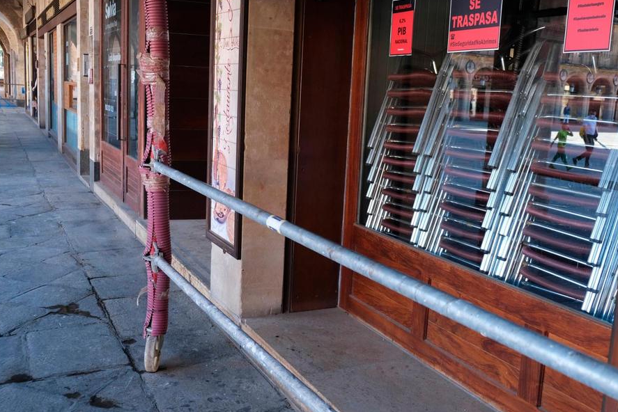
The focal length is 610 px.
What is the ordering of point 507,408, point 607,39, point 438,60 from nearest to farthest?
point 607,39 → point 507,408 → point 438,60

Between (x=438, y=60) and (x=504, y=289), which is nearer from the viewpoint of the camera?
(x=504, y=289)

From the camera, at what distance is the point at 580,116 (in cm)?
233

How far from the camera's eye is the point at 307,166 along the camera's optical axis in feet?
11.1

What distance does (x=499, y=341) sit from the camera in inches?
39.7

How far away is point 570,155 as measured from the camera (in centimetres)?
236

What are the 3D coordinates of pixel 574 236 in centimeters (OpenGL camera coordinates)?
(101, -12, -233)

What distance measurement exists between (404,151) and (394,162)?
91 mm

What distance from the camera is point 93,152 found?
7571 mm

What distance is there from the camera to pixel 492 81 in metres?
2.72

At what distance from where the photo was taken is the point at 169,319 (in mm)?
3740

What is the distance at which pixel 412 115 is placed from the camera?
10.3ft

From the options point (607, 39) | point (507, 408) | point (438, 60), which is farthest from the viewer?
point (438, 60)

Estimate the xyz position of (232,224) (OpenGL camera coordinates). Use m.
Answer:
(-0.42, -0.10, -3.38)

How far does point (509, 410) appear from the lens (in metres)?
2.48

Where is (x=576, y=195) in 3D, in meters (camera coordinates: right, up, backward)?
(1.02, 0.04, -2.32)

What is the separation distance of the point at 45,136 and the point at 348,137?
41.5 ft

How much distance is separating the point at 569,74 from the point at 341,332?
5.66 feet

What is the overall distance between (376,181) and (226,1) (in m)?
1.29

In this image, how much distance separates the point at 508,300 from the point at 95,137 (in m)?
6.18

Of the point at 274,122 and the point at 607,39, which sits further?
the point at 274,122

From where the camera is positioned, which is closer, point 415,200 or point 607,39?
point 607,39

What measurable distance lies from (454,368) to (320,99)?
5.10 ft
